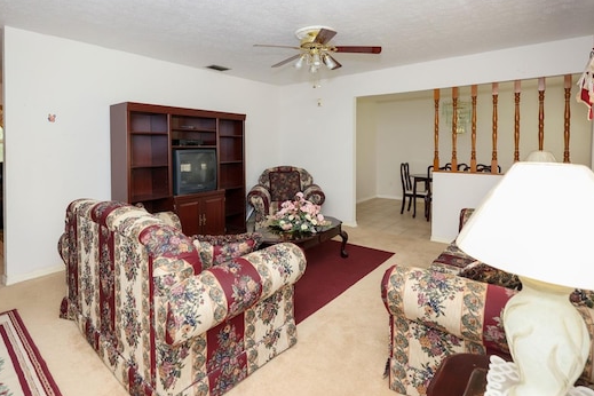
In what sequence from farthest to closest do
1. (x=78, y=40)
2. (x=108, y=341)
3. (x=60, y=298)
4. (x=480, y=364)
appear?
(x=78, y=40), (x=60, y=298), (x=108, y=341), (x=480, y=364)

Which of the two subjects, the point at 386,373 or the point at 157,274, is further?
the point at 386,373

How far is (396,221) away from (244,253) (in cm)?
461

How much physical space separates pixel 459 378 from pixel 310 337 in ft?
4.55

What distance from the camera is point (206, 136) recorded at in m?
5.05

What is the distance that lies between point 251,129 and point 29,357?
4.46 m

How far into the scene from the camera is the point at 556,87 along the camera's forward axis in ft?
21.8

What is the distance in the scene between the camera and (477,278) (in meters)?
1.83

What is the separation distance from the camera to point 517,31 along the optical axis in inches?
143

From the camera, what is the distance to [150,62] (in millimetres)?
4319

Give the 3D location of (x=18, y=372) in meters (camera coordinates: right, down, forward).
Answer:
(-1.66, 1.04, 1.99)

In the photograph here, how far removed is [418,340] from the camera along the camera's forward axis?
1.81m

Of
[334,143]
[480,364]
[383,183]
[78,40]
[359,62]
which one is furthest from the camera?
[383,183]

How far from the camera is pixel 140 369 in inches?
69.6

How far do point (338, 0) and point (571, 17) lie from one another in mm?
2323

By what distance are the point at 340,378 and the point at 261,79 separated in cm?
490

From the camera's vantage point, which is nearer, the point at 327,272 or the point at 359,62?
the point at 327,272

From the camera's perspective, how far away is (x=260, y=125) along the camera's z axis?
20.0ft

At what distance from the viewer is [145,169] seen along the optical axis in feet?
14.2

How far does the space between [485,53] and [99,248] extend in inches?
190

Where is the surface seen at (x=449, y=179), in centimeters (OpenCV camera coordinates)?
(208, -27, 481)

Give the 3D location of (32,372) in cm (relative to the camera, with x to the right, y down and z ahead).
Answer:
(-158, 104, 200)

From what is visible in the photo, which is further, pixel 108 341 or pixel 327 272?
pixel 327 272
